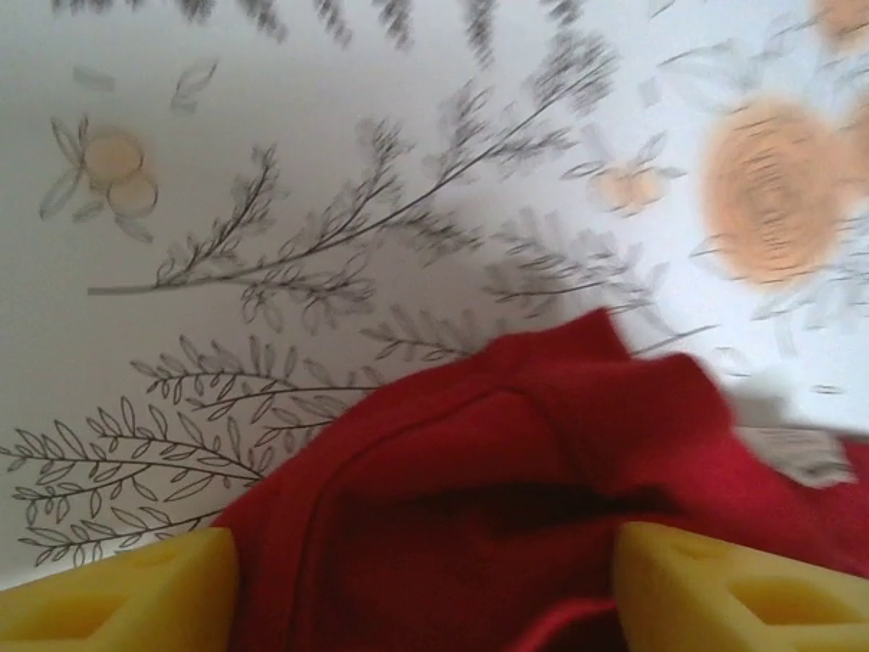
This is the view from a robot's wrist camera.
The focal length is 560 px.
| range to the red cloth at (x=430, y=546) from gripper tips | 0.1 cm. |
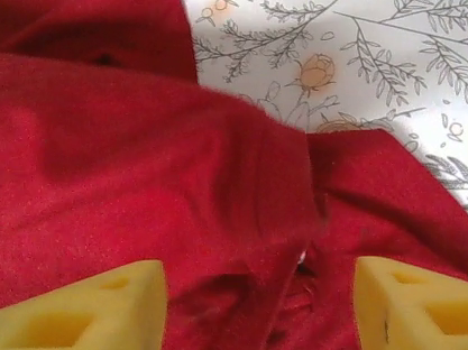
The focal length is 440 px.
| range to the red fabric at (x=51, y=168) from gripper tips | 9.5 cm. |
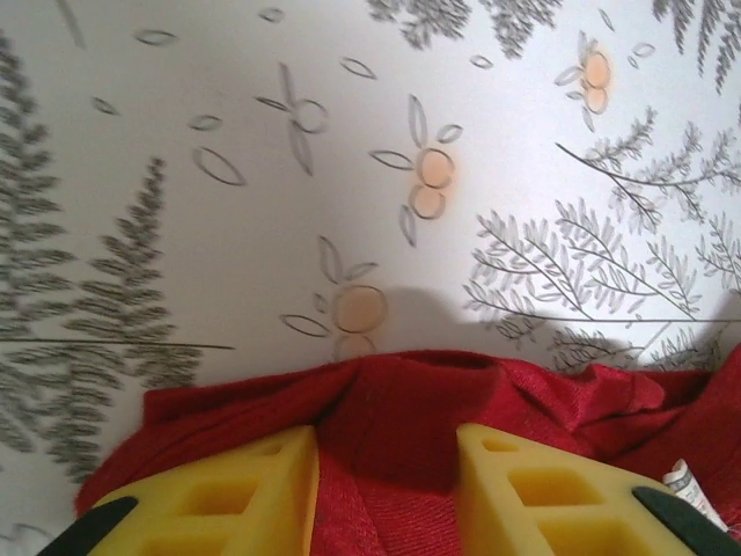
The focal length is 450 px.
| range to the red cloth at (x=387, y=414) from gripper tips | 0.8 cm. |
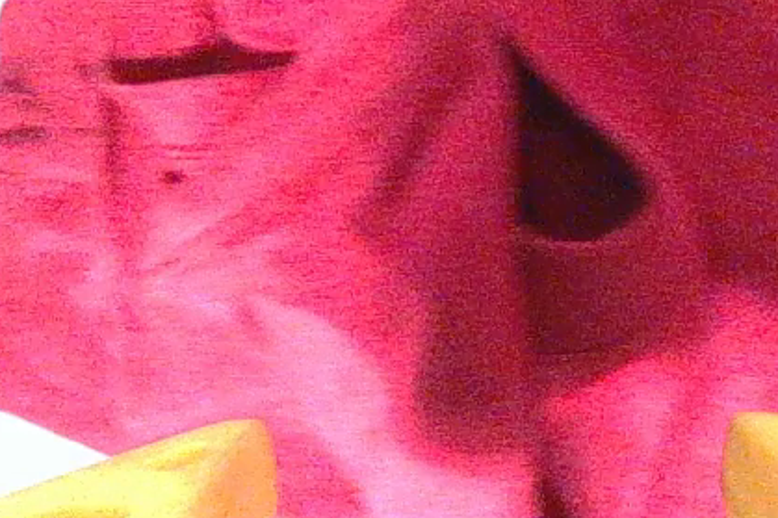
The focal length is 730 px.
| range to the red cloth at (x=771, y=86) from gripper tips | 9.3 cm. |
